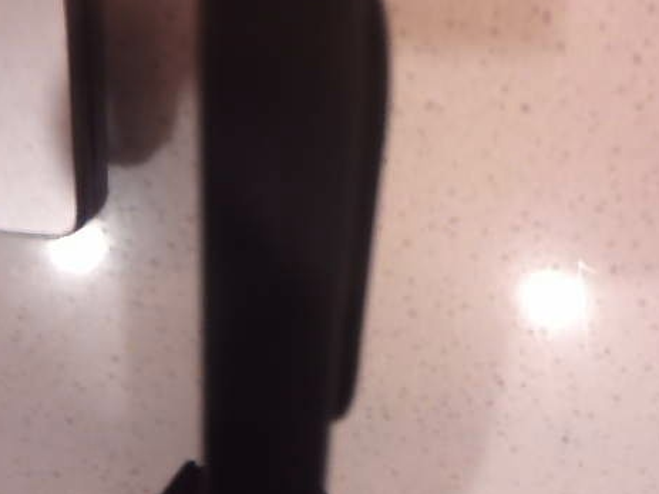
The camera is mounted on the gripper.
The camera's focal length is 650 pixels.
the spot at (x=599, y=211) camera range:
124 mm
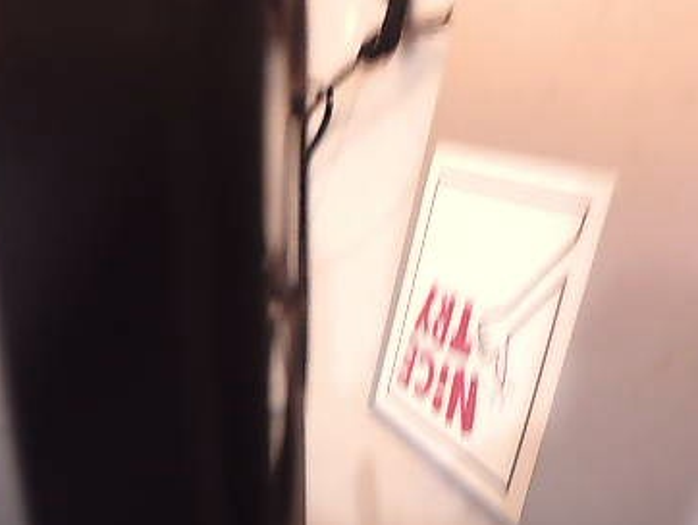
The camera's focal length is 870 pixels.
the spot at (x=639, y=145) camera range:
202 mm
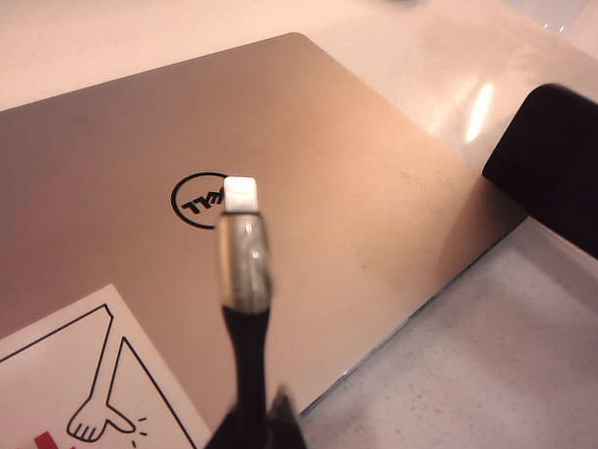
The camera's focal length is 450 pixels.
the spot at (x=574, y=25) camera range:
549 mm
